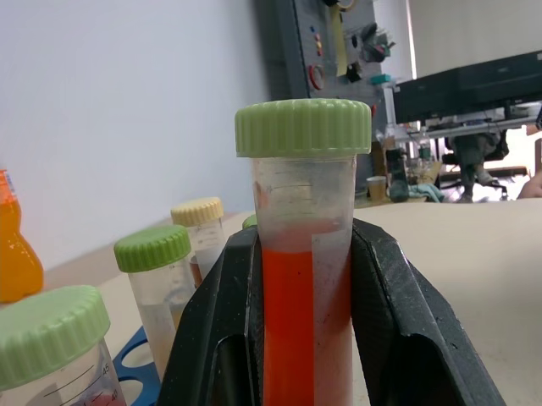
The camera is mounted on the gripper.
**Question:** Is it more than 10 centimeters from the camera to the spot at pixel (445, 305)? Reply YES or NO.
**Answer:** NO

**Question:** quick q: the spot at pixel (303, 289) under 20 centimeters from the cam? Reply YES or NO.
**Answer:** YES

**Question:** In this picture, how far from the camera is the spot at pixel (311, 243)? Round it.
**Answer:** about 8 centimeters

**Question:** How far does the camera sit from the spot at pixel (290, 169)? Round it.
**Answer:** about 7 centimeters

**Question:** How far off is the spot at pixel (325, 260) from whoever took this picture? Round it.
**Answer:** about 8 centimeters

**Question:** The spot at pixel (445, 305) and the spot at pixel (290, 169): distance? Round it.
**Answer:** about 4 centimeters

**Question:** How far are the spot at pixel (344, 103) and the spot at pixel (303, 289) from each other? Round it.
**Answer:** about 4 centimeters

